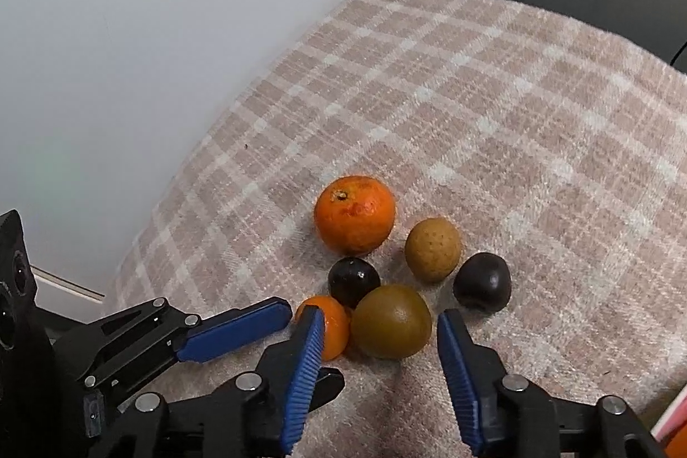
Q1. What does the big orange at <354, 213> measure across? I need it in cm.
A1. 3.7

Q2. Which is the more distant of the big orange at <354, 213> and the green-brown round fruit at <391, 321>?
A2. big orange

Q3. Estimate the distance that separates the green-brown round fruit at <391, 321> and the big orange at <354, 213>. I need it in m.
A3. 0.050

